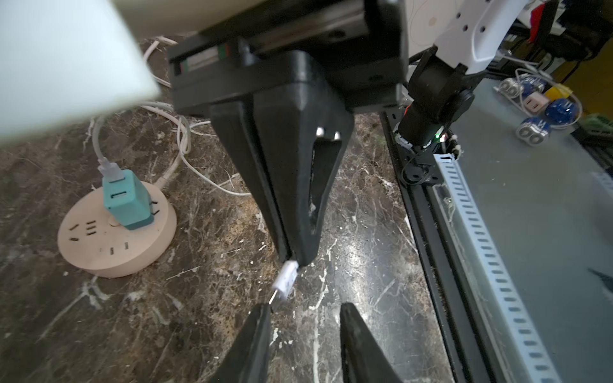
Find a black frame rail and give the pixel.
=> (427,231)
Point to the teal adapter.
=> (128,202)
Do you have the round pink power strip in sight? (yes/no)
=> yes
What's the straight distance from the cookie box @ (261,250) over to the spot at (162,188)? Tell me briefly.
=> The camera can't see the cookie box from here.
